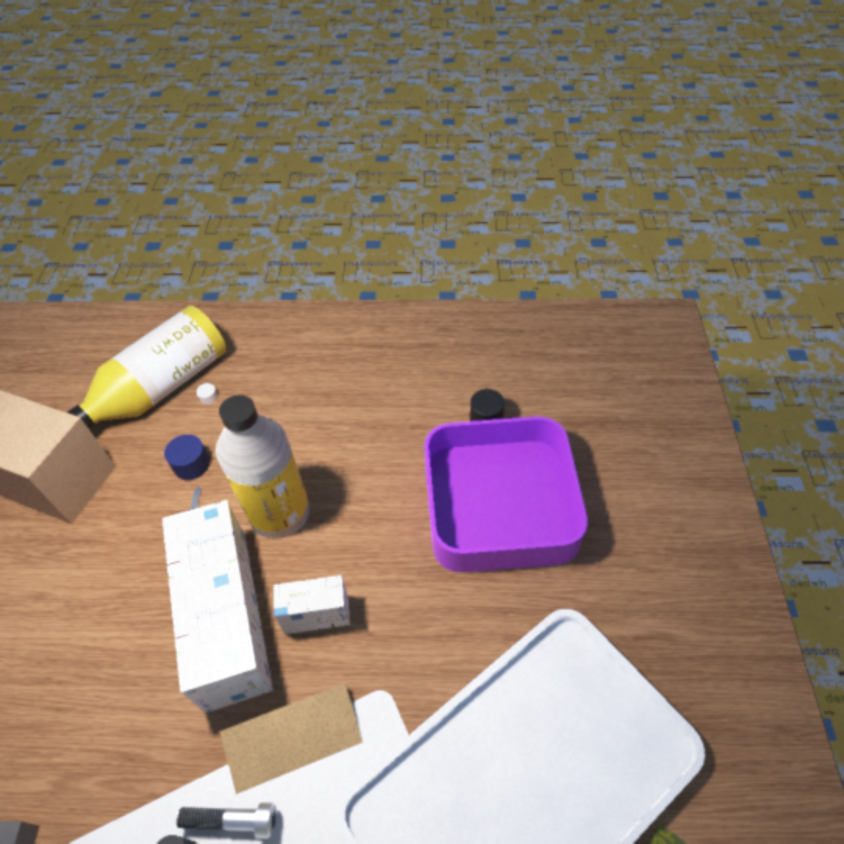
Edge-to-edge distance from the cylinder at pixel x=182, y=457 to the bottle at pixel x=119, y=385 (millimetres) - 63mm
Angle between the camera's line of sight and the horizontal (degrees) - 54°
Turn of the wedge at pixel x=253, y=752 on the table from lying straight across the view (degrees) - 21°
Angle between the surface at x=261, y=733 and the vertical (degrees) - 73°
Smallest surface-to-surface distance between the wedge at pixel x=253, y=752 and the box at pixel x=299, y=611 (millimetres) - 57mm
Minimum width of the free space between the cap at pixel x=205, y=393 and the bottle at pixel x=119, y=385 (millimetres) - 16mm
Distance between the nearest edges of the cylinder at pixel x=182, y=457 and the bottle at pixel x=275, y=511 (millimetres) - 68mm
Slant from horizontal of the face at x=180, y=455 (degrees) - 0°
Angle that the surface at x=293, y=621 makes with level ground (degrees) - 89°
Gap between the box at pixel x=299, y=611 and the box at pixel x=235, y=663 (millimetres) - 20mm
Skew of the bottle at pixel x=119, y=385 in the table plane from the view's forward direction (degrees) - 43°
